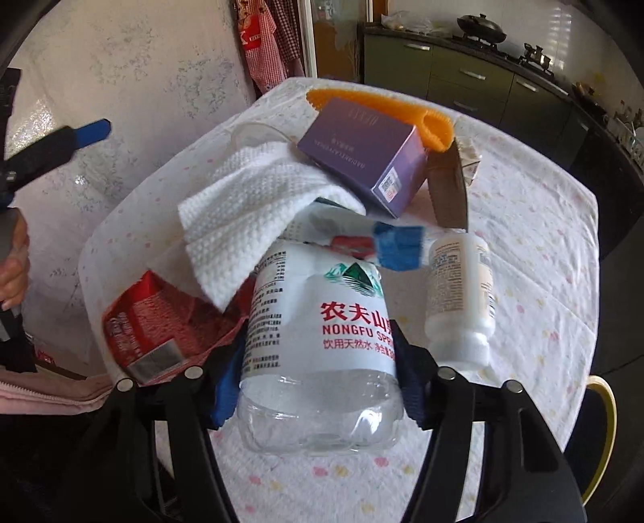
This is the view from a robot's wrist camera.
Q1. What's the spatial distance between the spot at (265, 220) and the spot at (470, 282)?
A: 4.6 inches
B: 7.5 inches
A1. A

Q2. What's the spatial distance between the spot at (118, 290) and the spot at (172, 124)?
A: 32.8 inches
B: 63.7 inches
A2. A

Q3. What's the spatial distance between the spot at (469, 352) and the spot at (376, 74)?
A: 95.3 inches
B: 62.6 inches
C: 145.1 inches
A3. B

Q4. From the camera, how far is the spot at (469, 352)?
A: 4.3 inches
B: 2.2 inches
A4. A

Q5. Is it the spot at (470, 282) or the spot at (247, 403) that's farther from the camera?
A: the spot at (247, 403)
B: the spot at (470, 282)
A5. B

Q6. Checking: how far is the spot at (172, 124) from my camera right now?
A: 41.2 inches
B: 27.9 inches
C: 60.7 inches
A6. B

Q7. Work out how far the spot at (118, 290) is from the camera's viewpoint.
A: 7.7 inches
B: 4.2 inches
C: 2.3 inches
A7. A

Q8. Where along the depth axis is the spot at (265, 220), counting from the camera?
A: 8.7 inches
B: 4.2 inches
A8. B

